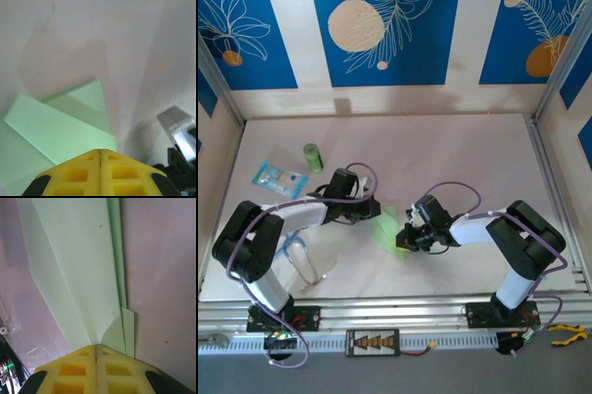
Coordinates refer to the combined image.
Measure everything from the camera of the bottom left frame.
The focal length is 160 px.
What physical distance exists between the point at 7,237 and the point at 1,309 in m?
0.170

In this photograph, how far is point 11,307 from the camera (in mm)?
221

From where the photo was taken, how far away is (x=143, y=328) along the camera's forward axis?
2.59 inches

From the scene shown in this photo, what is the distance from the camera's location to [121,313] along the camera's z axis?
0.071m

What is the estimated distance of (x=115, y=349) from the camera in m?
0.082

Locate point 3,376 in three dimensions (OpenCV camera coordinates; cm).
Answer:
(-21.8, 18.6, 36.1)

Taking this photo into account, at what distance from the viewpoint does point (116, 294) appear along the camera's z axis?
69 mm

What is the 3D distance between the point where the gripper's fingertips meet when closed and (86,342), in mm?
11

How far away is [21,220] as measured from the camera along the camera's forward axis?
11.9 centimetres

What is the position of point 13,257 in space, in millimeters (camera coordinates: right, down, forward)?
(-84, -38, 157)

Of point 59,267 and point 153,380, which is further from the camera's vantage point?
point 59,267

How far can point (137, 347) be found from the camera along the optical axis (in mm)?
71

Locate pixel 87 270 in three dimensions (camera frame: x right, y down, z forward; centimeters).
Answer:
(-0.5, -1.2, 7.9)

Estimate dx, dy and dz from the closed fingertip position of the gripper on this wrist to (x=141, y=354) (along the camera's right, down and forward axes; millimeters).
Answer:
(20, -8, -23)

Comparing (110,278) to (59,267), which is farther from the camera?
(59,267)

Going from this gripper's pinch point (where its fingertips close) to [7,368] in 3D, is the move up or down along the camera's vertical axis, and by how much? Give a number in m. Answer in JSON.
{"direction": "down", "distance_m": 0.136}

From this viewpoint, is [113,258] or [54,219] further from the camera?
[54,219]

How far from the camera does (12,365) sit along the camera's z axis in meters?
0.325

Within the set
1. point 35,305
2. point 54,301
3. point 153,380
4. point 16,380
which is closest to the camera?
point 153,380

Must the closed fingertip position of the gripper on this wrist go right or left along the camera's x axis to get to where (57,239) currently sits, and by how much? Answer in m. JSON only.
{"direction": "left", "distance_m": 0.022}

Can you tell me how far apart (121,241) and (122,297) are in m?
0.022

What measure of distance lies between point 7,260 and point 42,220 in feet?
0.337

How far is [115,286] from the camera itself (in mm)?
68

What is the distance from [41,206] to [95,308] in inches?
2.66

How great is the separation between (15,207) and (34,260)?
0.140 ft

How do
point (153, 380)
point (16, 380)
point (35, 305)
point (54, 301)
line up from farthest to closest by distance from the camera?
point (16, 380) → point (35, 305) → point (54, 301) → point (153, 380)
